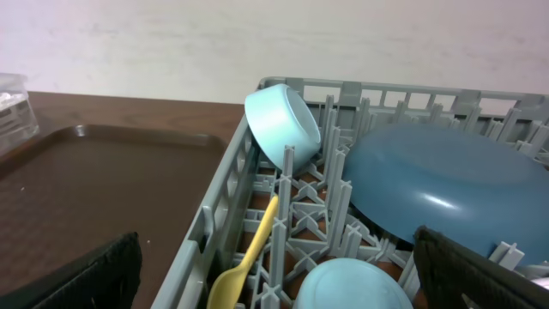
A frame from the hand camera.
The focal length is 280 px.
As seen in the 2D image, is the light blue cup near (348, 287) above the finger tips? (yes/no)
No
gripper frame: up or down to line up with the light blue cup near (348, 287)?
down
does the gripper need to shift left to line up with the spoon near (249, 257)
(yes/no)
Yes
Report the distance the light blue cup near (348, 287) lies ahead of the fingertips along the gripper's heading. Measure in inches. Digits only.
1.1
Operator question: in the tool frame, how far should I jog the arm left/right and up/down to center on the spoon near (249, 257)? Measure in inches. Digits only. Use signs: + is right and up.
(-0.8, -4.5)
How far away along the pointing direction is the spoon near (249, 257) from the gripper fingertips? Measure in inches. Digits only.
4.5
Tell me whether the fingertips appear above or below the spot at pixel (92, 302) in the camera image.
Above
